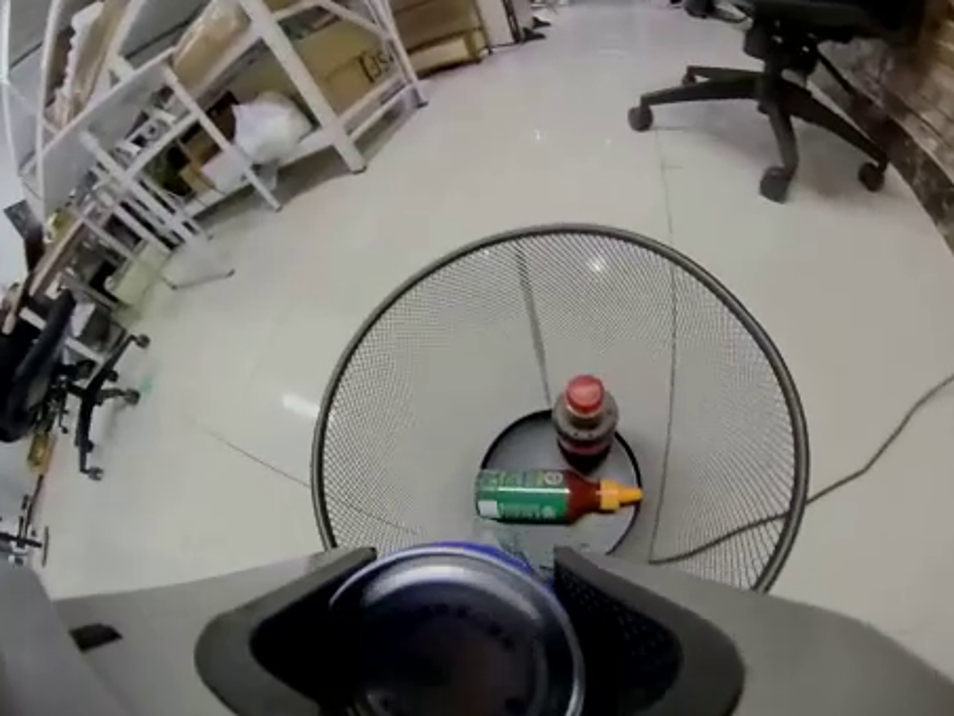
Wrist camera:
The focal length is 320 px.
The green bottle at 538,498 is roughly 57 millimetres across.
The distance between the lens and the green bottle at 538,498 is 323 millimetres.
